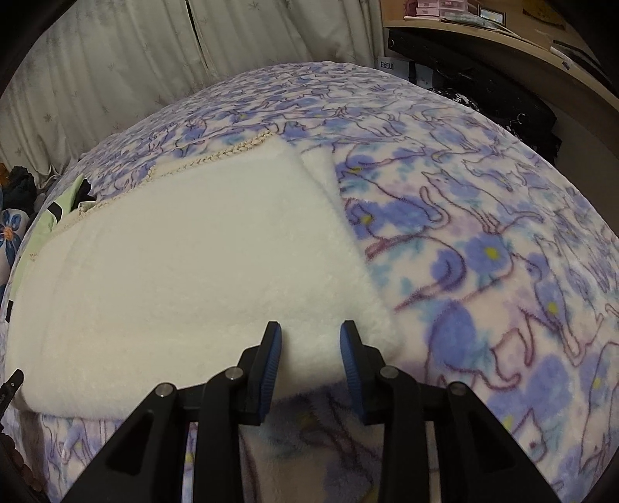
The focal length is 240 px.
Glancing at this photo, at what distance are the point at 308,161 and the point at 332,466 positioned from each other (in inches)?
10.40

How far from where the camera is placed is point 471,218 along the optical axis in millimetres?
173

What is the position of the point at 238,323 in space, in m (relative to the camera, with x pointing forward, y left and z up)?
(0.133, 0.043, -0.034)

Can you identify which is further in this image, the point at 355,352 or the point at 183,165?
the point at 183,165

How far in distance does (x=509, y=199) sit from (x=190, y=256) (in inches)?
12.67

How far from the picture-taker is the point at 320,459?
0.310 ft

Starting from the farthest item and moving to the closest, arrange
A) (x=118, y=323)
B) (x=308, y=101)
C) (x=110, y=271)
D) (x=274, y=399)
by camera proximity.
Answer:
(x=308, y=101) > (x=110, y=271) > (x=118, y=323) > (x=274, y=399)

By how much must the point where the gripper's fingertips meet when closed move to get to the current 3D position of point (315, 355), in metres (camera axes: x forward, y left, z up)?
(-0.012, -0.001, -0.009)

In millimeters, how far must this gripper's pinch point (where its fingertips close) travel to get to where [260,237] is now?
80

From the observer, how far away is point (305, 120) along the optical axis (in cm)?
33.5

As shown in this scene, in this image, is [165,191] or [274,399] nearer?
[274,399]

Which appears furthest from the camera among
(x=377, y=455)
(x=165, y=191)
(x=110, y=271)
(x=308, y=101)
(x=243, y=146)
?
(x=308, y=101)

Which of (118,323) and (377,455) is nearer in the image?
(377,455)

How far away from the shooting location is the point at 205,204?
202 millimetres

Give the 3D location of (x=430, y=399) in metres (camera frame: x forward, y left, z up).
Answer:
(0.066, -0.042, -0.047)

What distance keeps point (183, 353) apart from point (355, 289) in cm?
11.2

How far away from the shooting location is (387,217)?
0.191m

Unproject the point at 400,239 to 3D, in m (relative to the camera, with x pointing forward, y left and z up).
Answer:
(0.174, -0.070, 0.021)

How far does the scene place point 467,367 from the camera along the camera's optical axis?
10.9 cm

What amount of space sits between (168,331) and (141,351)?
0.091 ft

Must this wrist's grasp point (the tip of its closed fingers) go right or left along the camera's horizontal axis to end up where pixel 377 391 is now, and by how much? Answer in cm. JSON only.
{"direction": "right", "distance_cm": 2.2}

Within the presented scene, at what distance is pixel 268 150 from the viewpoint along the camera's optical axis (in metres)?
0.248

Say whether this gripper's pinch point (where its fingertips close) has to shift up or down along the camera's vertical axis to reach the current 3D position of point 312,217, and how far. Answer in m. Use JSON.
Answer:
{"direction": "up", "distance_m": 0.073}

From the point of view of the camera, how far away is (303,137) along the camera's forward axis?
0.984 ft

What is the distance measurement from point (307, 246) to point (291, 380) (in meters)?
0.087

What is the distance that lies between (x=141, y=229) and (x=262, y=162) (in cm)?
14.8

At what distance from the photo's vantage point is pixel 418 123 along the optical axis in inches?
11.72
